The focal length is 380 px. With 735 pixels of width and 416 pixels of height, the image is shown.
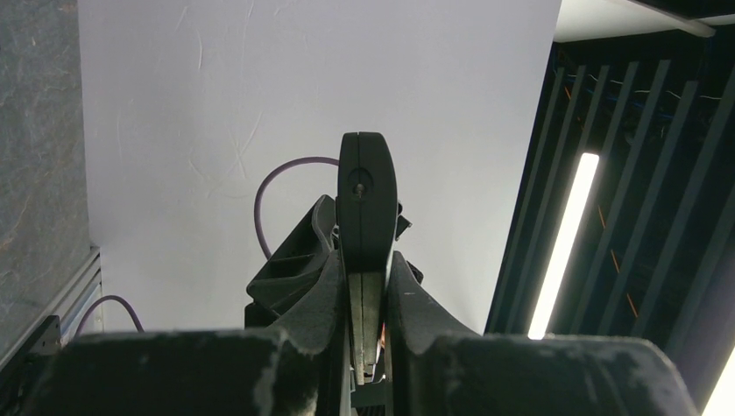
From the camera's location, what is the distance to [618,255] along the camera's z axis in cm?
247.8

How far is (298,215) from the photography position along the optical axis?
802mm

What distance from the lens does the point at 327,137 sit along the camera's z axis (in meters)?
0.771

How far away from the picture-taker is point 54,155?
507mm

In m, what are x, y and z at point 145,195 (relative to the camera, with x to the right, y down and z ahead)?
(-0.406, -0.022, 0.696)

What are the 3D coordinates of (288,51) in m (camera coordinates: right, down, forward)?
(-0.146, -0.290, 0.702)

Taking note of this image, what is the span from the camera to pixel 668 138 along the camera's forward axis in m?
2.178

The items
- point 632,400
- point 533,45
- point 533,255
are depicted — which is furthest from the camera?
point 533,255

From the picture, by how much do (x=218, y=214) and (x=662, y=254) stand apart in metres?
2.485

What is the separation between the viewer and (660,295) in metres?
2.143

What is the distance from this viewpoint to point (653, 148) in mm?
2333

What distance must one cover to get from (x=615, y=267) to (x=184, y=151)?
8.989 ft

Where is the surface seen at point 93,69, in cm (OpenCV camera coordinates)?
(-44.1, -22.3, 61.1)

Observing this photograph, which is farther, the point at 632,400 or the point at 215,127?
the point at 215,127

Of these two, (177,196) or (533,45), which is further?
(533,45)

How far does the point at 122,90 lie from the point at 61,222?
23.9cm

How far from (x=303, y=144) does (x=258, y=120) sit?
96mm

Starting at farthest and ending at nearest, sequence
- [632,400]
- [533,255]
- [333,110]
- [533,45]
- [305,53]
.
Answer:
[533,255] → [533,45] → [333,110] → [305,53] → [632,400]

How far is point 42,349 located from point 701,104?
2948 millimetres

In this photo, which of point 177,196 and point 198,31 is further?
point 177,196

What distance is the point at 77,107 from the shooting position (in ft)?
1.884

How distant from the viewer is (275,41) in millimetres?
692

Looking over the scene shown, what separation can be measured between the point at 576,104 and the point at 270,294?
130.99 inches
